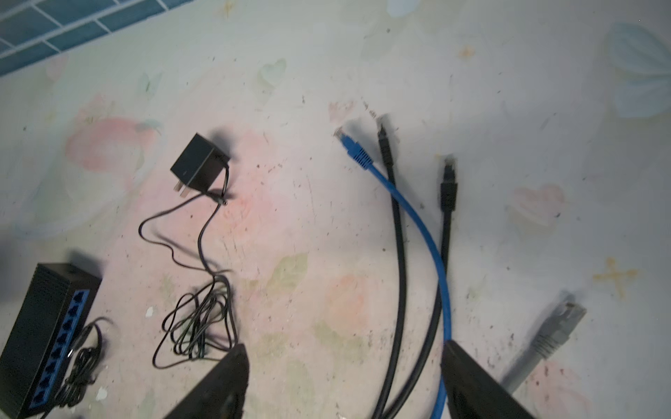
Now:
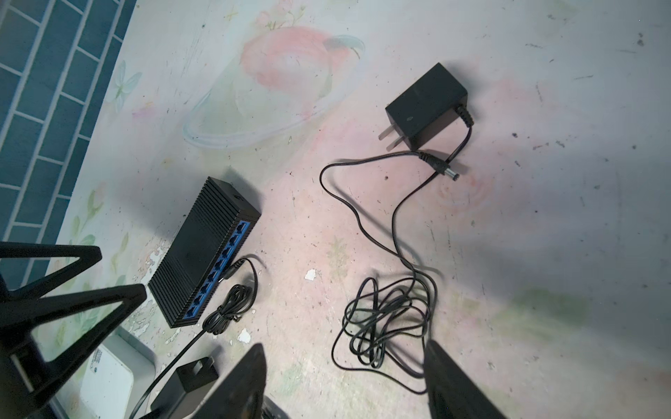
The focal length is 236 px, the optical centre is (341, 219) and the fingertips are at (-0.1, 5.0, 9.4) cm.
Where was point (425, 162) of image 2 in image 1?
[210, 198]
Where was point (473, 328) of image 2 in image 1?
[257, 298]
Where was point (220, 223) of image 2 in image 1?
[55, 301]
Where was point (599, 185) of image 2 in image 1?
[300, 184]
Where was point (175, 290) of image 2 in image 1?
[15, 382]
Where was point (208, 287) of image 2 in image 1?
[56, 365]
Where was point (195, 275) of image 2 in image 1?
[35, 358]
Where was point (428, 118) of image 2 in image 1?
[195, 170]
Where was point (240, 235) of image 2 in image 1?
[82, 303]
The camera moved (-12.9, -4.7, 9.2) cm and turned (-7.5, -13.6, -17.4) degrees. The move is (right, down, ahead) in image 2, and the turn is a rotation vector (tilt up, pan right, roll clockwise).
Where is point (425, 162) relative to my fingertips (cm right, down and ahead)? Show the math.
Match in image 1: (210, 198)
Lens distortion: small
With the camera's turn undone = (210, 198) rotated by (7.5, 13.6, 17.4) degrees = (288, 142)
Disparity in x = 288 - 425 = -137 px
Pixels from centre = 288 - 341 = -53 px
Depth = (focal length * move right - pixels from centre * move ahead) / disparity = (236 * (-12.9) - (-53) * 9.2) / (-137) = (-3044.4 - (-487.6)) / (-137) = -2556.8 / (-137) = 18.7 cm
Right of the camera ~ 6.6 cm
Down from the camera ~ -4.2 cm
From the fingertips = (right, down, depth) - fingertips = (6.6, -4.2, 18.7) - (-0.1, 5.0, 9.4) = (6.7, -9.2, 9.3) cm
Would the fingertips close on that exact spot? no
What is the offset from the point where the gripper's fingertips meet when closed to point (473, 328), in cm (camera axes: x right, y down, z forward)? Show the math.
Match in image 1: (257, 298)
Lens distortion: small
With the camera's turn undone = (257, 298) rotated by (7.5, 13.6, 17.4) degrees = (304, 244)
Disparity in x = 304 - 473 = -169 px
Pixels from centre = 304 - 341 = -37 px
Depth = (focal length * move right - pixels from centre * move ahead) / disparity = (236 * (-12.9) - (-37) * 9.2) / (-169) = (-3044.4 - (-340.4)) / (-169) = -2704 / (-169) = 16.0 cm
Right of the camera ~ 9.0 cm
Down from the camera ~ 6.9 cm
From the fingertips = (right, down, depth) - fingertips = (9.0, 6.9, 16.0) - (-0.1, 5.0, 9.4) = (9.1, 1.9, 6.6) cm
Would the fingertips close on that exact spot? no
